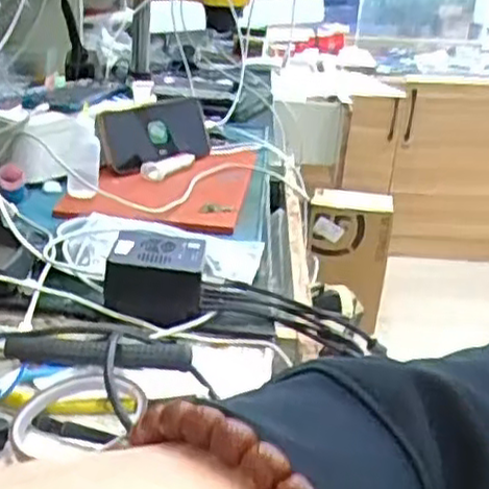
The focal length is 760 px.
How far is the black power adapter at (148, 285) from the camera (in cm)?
62.1
